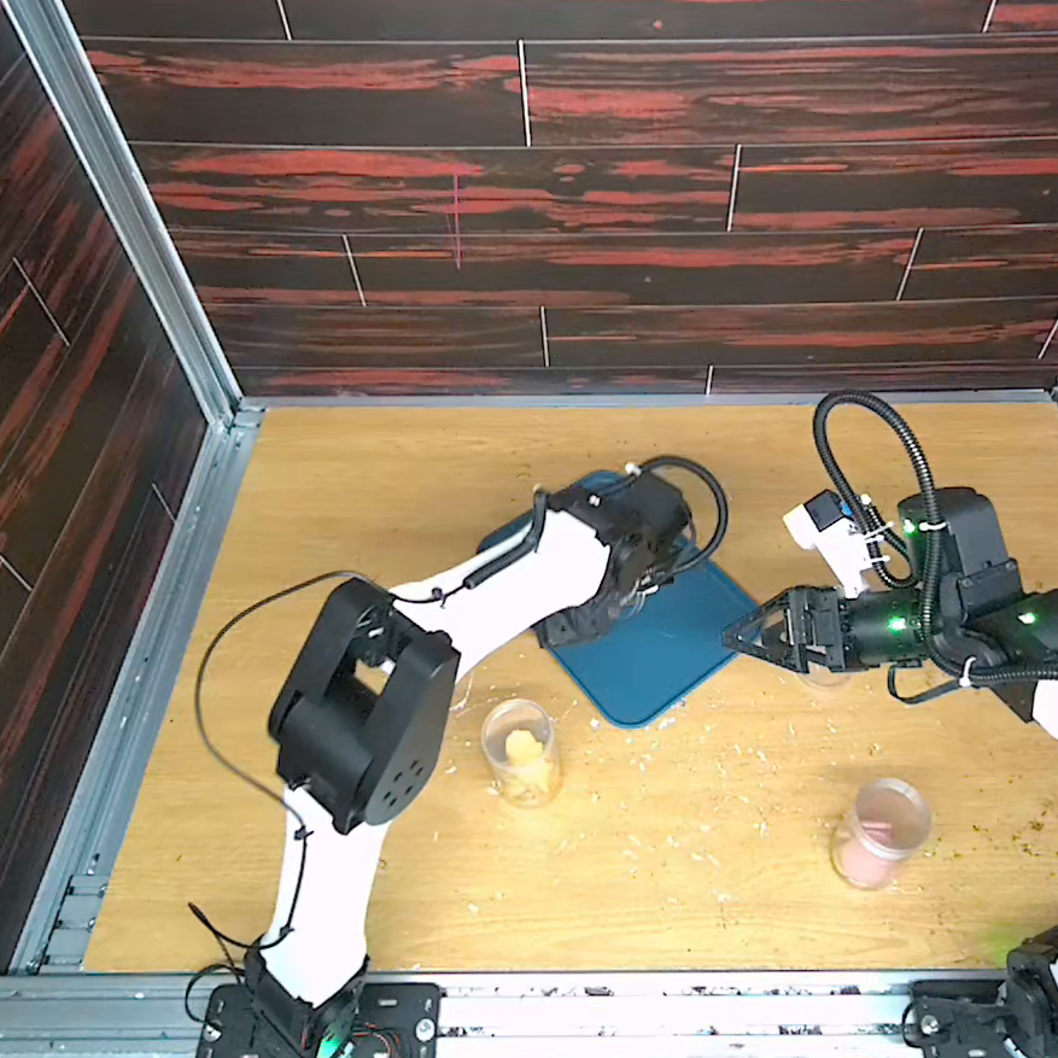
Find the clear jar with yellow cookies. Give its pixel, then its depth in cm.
(520, 738), 86.0 cm
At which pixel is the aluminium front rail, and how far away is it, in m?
(530, 1050), 0.751 m
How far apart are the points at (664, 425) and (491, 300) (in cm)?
28.1
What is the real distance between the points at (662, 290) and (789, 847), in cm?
65.1
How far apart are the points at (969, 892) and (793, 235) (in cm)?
71.4
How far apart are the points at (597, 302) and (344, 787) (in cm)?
73.7
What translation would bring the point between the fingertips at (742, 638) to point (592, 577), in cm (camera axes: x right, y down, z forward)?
-12.9, -6.5, -10.8
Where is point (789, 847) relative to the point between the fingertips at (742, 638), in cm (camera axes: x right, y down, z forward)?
5.9, 21.6, 8.5
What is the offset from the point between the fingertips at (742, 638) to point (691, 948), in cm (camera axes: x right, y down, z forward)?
-4.1, 28.6, 3.0
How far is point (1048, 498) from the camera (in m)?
1.13
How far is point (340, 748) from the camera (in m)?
0.53
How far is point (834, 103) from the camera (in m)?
0.91
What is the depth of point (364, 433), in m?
1.21
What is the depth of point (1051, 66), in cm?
89.7
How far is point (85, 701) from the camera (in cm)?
94.4
